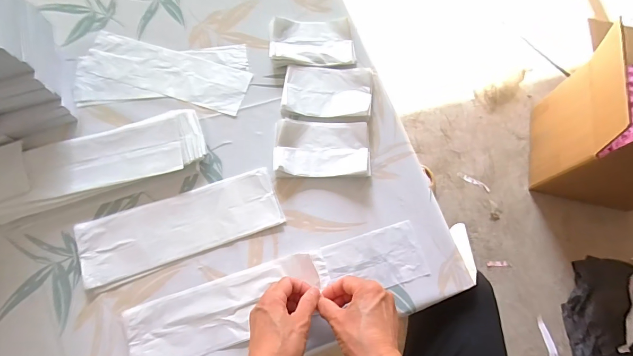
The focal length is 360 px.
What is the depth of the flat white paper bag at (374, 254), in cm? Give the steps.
Endpoints: (328, 277), (419, 246)
True span ≈ 12.3 cm
Span in the image = √((419 − 328)² + (277 − 246)²) = 96 px
Distance from the camera = focal length × true span ÷ span in the image = 360 × 12.3 ÷ 96 = 46.1 cm
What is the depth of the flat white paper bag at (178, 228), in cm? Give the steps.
Endpoints: (79, 260), (277, 199)
True span ≈ 27.2 cm
Span in the image = √((277 − 79)² + (260 − 199)²) = 207 px
Distance from the camera = focal length × true span ÷ span in the image = 360 × 27.2 ÷ 207 = 47.3 cm
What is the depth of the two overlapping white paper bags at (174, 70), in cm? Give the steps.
Endpoints: (76, 66), (251, 80)
True span ≈ 26.5 cm
Span in the image = √((251 − 76)² + (80 − 66)²) = 176 px
Distance from the camera = focal length × true span ÷ span in the image = 360 × 26.5 ÷ 176 = 54.2 cm
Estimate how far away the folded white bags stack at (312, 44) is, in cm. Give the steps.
Endpoints: (269, 43), (353, 43)
True span ≈ 13.2 cm
Span in the image = 353 − 269 = 84 px
Distance from the camera = focal length × true span ÷ span in the image = 360 × 13.2 ÷ 84 = 56.6 cm
